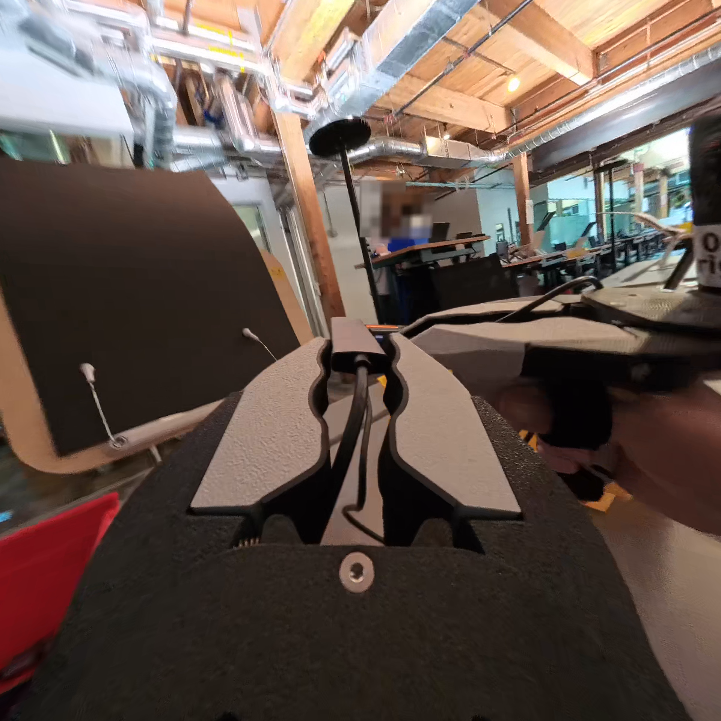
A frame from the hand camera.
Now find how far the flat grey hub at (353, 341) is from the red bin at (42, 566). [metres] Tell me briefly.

Approximately 0.35 m.

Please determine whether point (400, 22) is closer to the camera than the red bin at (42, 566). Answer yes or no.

no

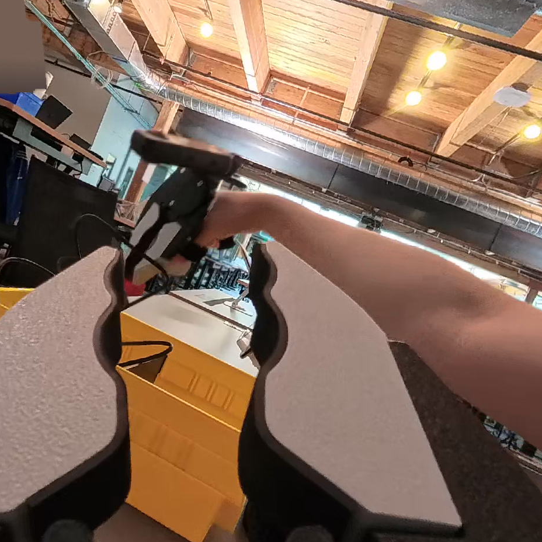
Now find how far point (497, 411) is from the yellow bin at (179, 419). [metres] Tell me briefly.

Approximately 0.27 m.

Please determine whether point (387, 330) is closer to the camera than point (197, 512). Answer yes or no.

no

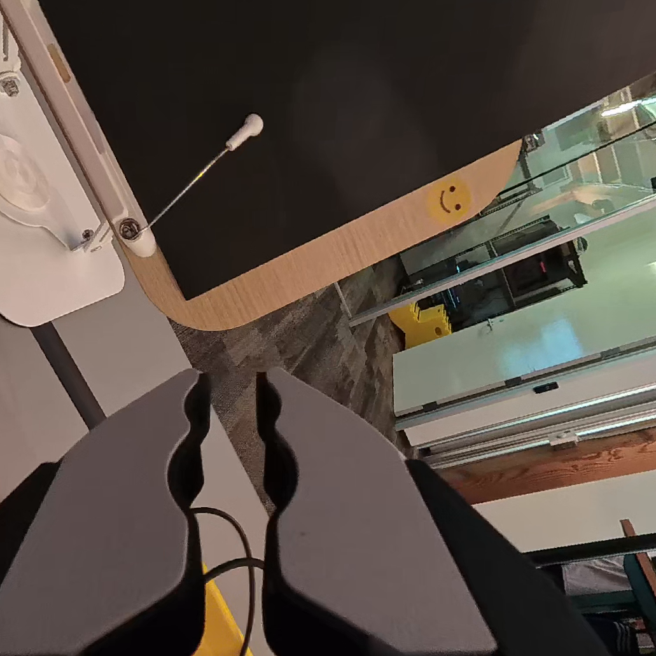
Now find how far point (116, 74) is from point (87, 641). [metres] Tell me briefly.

Approximately 0.30 m.

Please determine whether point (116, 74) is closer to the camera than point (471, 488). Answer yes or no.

yes

